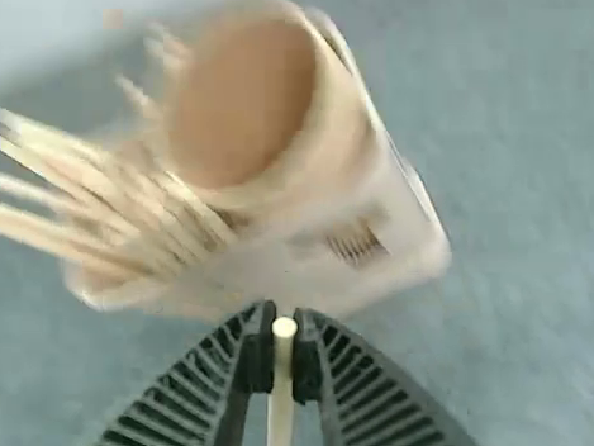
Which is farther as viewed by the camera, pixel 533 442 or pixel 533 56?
pixel 533 56

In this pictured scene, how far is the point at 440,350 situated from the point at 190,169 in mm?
189

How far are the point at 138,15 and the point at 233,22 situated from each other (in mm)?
313

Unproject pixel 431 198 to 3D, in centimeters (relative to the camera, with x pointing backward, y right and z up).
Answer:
(-35.5, 8.4, 1.6)

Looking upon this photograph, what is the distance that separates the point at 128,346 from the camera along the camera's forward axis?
0.417 m

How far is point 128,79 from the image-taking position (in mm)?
479

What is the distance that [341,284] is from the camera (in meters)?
0.329

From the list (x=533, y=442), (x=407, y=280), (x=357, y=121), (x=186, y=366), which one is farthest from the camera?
(x=407, y=280)

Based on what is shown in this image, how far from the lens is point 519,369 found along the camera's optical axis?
31.0 cm

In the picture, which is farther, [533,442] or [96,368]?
[96,368]

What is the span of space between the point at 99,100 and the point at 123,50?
0.156 ft

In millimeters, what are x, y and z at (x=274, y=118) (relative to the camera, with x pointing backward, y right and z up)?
(-258, -10, 47)

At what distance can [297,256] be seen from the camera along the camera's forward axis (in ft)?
0.866

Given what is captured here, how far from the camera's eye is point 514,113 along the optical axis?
0.347m

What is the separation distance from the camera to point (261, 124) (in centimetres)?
25.8

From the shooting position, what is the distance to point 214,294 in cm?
27.3

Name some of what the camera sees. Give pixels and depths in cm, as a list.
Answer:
- basket (381, 250): 30.1 cm

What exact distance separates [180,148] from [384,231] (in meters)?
0.106
